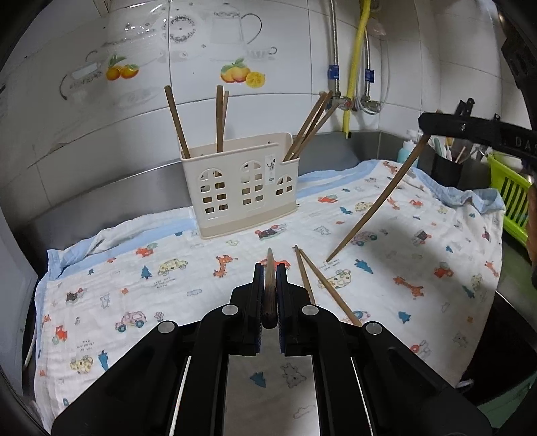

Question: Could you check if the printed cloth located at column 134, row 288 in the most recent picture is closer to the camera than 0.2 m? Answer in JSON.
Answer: {"answer": false}

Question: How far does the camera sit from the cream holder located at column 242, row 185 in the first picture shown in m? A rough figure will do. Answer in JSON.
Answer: {"answer_m": 0.32}

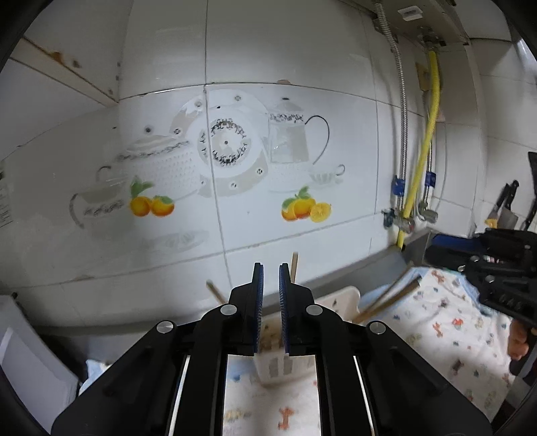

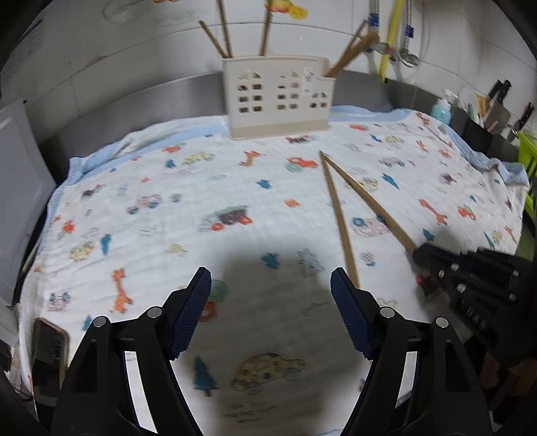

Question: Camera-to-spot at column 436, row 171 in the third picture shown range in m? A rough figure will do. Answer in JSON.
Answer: {"answer_m": 0.29}

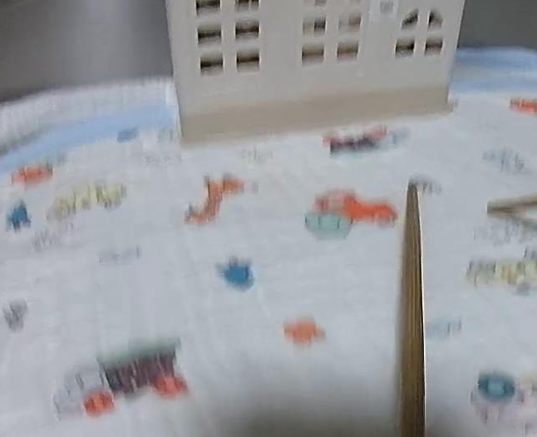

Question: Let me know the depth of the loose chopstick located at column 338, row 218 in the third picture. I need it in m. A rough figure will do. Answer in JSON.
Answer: {"answer_m": 0.21}

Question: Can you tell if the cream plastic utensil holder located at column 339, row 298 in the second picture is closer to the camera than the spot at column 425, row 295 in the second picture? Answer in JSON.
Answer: {"answer": true}

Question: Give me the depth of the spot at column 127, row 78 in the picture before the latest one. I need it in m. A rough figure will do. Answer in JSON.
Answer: {"answer_m": 0.27}

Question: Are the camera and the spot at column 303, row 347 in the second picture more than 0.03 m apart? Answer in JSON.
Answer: {"answer": true}

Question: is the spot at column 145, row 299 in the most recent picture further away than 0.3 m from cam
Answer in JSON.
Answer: {"answer": false}

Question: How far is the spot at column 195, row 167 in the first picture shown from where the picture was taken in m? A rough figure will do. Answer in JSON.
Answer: {"answer_m": 0.27}

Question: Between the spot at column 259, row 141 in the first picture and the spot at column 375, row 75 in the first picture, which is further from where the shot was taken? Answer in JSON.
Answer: {"answer": "spot at column 375, row 75 in the first picture"}

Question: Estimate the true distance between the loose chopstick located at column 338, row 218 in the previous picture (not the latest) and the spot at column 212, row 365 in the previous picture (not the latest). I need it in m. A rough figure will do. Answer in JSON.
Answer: {"answer_m": 0.18}

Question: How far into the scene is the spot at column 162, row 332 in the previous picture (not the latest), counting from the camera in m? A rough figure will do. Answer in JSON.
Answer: {"answer_m": 0.06}

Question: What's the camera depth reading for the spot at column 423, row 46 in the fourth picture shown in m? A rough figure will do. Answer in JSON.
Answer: {"answer_m": 0.32}

